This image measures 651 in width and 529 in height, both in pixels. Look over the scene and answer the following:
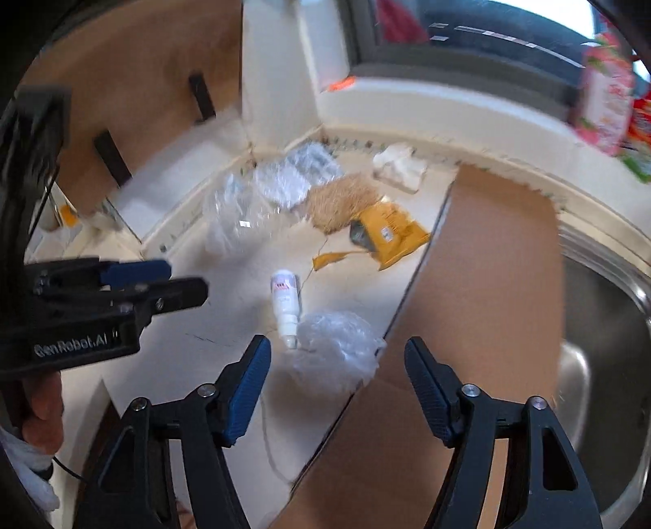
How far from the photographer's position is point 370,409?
0.175m

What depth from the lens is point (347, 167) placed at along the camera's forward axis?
377mm

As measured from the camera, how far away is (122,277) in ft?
0.412

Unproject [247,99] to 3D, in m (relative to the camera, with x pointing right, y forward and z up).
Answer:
(-0.136, 0.316, 0.291)

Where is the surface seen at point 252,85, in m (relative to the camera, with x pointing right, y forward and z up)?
(-0.123, 0.290, 0.299)

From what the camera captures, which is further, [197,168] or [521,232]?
[197,168]

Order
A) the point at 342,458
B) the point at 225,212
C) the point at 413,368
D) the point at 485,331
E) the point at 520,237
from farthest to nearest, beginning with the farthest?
1. the point at 225,212
2. the point at 520,237
3. the point at 485,331
4. the point at 342,458
5. the point at 413,368

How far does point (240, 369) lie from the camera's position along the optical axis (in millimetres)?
88

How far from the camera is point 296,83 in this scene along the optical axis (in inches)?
12.69

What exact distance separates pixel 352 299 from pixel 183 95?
34.3 cm

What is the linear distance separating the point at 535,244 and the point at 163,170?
520mm

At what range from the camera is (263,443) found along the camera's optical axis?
6.91 inches

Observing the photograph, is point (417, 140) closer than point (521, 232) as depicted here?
No

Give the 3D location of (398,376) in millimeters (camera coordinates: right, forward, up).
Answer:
(53, 186, -76)

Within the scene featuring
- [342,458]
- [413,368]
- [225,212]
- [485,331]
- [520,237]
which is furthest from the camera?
[225,212]

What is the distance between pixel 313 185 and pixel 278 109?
16.9 cm

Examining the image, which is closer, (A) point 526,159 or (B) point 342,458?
(B) point 342,458

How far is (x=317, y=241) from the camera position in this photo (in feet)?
0.959

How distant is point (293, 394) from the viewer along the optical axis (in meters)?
0.198

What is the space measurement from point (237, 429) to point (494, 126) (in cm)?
41.7

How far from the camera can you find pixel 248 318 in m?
0.248

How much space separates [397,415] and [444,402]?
116 millimetres

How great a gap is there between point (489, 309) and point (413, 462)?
5.88 inches
